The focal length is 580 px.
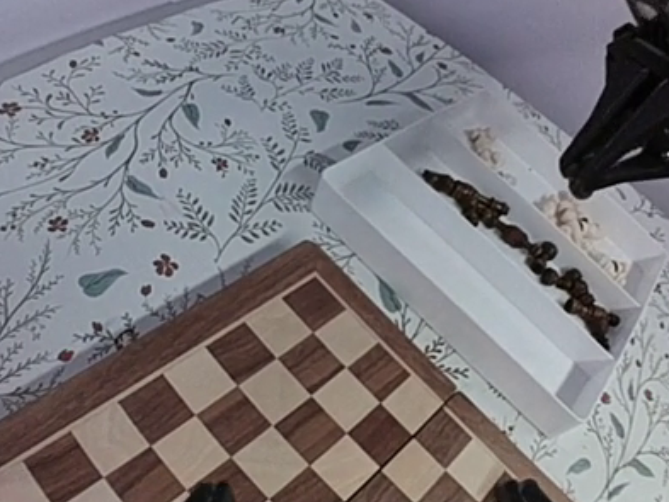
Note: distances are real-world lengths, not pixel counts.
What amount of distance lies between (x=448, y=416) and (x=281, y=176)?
229 mm

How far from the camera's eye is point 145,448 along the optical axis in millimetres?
280

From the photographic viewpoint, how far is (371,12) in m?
0.681

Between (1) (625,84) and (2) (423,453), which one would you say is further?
(2) (423,453)

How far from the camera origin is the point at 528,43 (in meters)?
0.685

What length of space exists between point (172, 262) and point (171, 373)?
0.095 metres

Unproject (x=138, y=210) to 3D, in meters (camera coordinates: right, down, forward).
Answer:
(-0.139, -0.028, 0.396)

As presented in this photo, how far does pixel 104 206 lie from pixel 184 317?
0.115 m

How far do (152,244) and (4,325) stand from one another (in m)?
0.116

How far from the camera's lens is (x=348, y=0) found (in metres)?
0.682

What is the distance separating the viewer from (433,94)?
0.611 meters

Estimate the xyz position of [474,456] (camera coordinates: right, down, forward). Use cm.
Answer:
(8.4, 12.8, 33.6)

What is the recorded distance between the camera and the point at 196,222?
40.7 centimetres

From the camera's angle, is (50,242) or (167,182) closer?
(50,242)

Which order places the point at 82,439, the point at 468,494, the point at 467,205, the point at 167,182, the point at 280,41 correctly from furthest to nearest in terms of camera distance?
the point at 280,41 → the point at 467,205 → the point at 167,182 → the point at 468,494 → the point at 82,439

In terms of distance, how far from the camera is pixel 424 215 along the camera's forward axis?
1.567ft

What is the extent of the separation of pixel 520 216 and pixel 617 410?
7.65 inches

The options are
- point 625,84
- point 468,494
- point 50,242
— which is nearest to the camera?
point 625,84

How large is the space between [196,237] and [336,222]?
0.106 metres

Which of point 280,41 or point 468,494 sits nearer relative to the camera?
point 468,494

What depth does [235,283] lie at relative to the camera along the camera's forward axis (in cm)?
35.9

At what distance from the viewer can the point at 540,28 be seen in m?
0.665

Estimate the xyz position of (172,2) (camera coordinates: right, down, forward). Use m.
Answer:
(-0.182, -0.272, 0.586)
